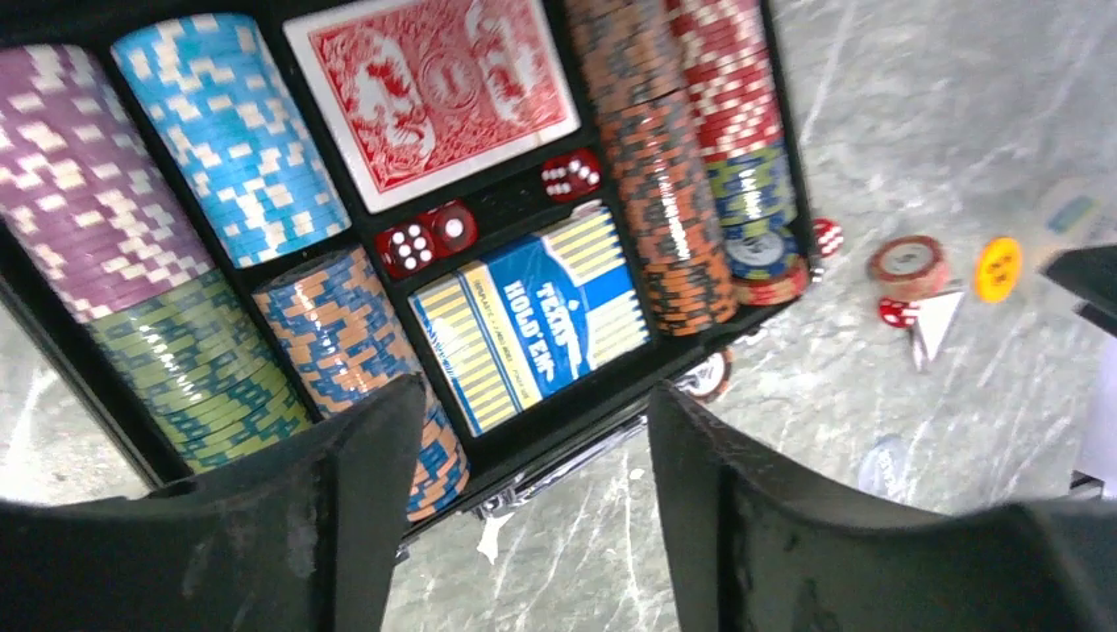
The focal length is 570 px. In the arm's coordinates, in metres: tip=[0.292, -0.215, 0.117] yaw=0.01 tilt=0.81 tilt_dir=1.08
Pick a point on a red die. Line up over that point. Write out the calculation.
Red die: at (572, 171)
Going straight down, the gripper lands at: (447, 327)
Error right in the image ~ 0.053 m
Error up in the image ~ 0.059 m
Image right, in the arm's axes = (cos(yaw), sin(yaw)) = (cos(0.01), sin(0.01)) = (1.000, 0.010)
Image up, in the arm's axes = (-sin(yaw), cos(yaw)) = (-0.010, 1.000)
Move = error right * image right + error up * image up = 0.053 * (1.000, 0.010) + 0.059 * (-0.010, 1.000) = (0.052, 0.060) m
Goal = tip + move = (0.292, -0.215) + (0.052, 0.060) = (0.344, -0.155) m
Distance to move = sqrt(0.052**2 + 0.060**2) = 0.079 m
Lined up to begin with (within 0.02 m)? 0.079 >= 0.02, so no
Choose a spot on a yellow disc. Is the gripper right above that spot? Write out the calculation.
Yellow disc: at (1003, 256)
Going straight down, the gripper lands at: (447, 327)
Error right in the image ~ 0.425 m
Error up in the image ~ 0.015 m
Image right, in the arm's axes = (cos(yaw), sin(yaw)) = (cos(0.01), sin(0.01)) = (1.000, 0.010)
Image up, in the arm's axes = (-sin(yaw), cos(yaw)) = (-0.010, 1.000)
Move = error right * image right + error up * image up = 0.425 * (1.000, 0.010) + 0.015 * (-0.010, 1.000) = (0.425, 0.019) m
Goal = tip + move = (0.292, -0.215) + (0.425, 0.019) = (0.717, -0.196) m
Distance to move = sqrt(0.425**2 + 0.019**2) = 0.425 m
Lined up (within 0.02 m)? 0.425 >= 0.02, so no
